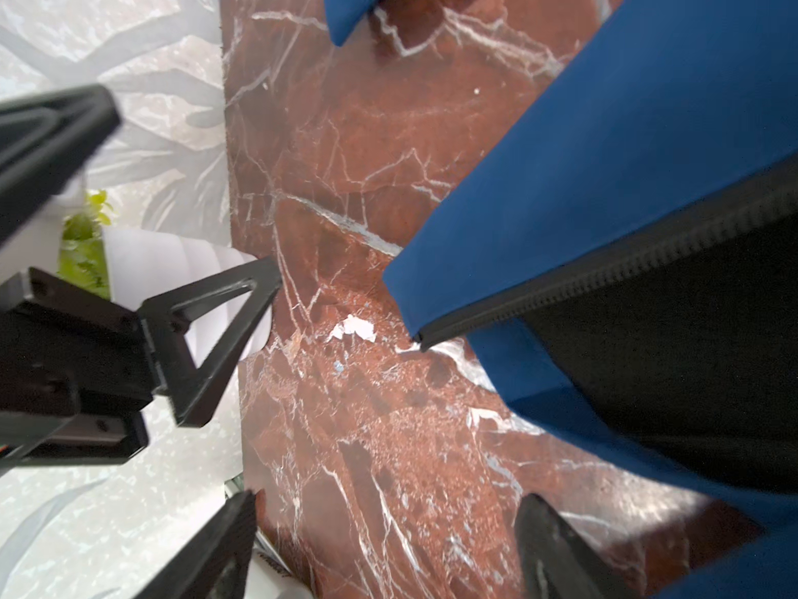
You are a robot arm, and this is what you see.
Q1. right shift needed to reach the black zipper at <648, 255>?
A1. yep

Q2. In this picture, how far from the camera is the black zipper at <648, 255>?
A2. 7.0 cm

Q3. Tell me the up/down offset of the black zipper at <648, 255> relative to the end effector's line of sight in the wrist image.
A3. 6.5 cm up

